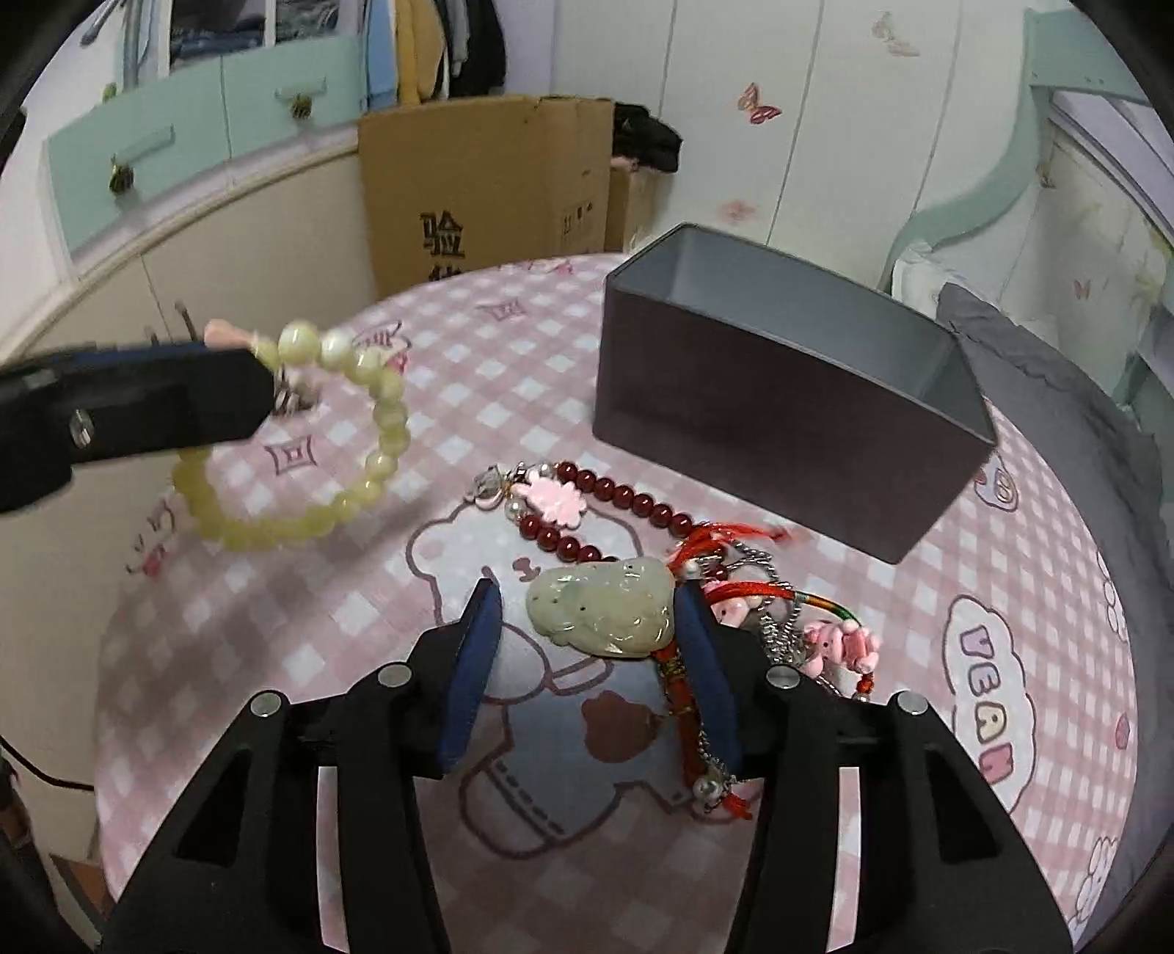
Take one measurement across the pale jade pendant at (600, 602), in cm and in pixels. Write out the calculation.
Actual size ≈ 2.8 cm
Edges: (600, 561), (600, 657)
Apparent size = 657 - 561 = 96 px
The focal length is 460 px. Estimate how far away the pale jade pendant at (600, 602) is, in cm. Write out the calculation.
Distance from the camera = focal length * actual size / apparent size = 460 * 2.8 / 96 = 13.4 cm
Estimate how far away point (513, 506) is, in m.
0.157
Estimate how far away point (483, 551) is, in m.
0.144
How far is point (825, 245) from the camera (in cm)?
107.8
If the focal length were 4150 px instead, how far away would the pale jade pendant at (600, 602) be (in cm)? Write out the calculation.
Distance from the camera = focal length * actual size / apparent size = 4150 * 2.8 / 96 = 121.0 cm
